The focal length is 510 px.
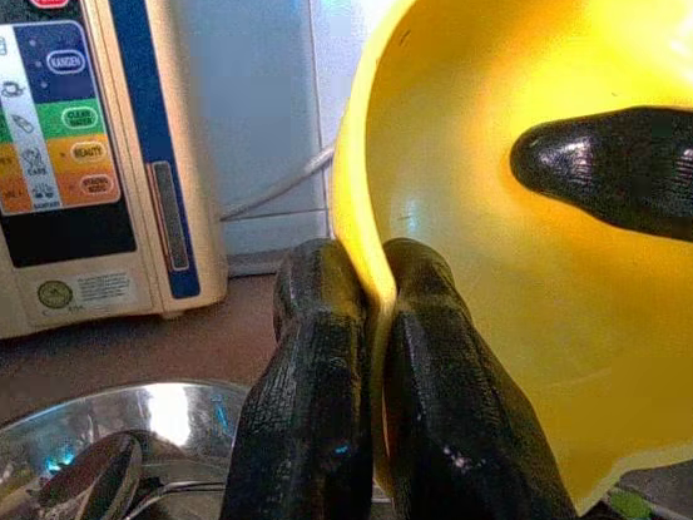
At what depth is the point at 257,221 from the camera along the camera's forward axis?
0.486m

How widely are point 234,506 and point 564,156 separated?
121mm

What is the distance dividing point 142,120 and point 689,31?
26.1 centimetres

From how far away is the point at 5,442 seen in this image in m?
0.209

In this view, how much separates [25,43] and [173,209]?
0.116m

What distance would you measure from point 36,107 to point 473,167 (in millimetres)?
250

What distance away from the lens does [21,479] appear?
20.5cm

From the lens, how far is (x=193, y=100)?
1.033 feet

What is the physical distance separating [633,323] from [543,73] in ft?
0.251

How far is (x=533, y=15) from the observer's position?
0.444 feet

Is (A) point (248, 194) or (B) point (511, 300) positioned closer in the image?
(B) point (511, 300)

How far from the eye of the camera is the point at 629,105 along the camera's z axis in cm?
14.8

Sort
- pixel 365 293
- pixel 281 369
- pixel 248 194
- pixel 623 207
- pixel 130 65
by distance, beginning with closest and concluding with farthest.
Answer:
pixel 281 369
pixel 365 293
pixel 623 207
pixel 130 65
pixel 248 194

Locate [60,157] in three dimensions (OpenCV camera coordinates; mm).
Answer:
(-164, -59, 283)

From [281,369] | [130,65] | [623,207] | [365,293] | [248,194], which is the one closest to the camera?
[281,369]

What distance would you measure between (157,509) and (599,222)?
0.200m

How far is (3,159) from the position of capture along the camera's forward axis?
0.907 feet

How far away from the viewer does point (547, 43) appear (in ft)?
0.469

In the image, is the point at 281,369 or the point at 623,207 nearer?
the point at 281,369

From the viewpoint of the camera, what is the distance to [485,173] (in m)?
0.148

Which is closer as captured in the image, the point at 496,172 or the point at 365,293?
the point at 365,293

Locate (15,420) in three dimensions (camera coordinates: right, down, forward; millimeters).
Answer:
(-144, 70, 215)

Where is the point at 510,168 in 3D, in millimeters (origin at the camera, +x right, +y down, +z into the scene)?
(48, -27, 149)
